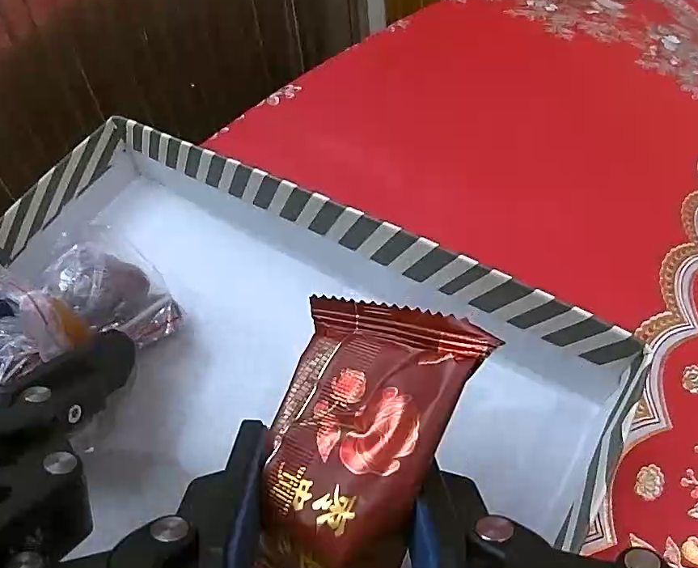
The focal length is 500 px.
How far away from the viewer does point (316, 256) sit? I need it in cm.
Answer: 17.4 cm.
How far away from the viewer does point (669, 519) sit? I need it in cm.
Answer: 12.1 cm.
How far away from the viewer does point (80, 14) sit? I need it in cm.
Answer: 32.1 cm.
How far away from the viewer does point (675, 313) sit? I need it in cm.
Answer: 16.4 cm.
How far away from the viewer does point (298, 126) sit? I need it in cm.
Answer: 24.0 cm.
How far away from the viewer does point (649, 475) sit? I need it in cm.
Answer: 13.1 cm.
